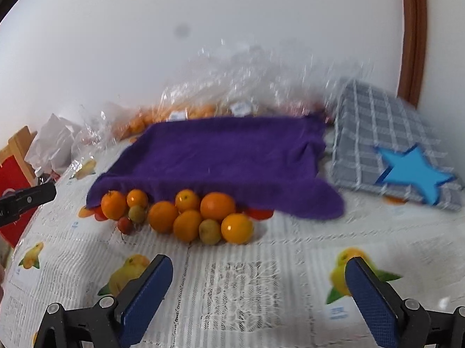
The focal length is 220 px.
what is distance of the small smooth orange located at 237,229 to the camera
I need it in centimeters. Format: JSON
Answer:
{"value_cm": 22.6}
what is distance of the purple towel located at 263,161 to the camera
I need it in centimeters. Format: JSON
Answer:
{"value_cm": 34.5}
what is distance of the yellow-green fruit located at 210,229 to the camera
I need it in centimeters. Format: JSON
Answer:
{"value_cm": 22.9}
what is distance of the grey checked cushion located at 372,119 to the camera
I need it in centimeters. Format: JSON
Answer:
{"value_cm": 37.4}
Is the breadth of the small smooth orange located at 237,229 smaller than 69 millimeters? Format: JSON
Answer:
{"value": true}
